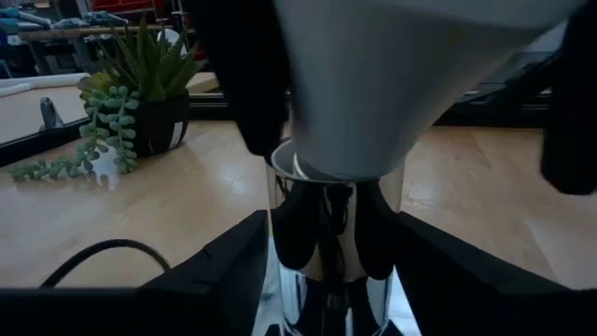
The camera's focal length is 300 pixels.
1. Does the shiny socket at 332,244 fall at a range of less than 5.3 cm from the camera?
no
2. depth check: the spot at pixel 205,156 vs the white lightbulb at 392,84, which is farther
spot at pixel 205,156
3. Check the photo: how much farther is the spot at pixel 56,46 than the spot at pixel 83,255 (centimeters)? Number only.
206.6
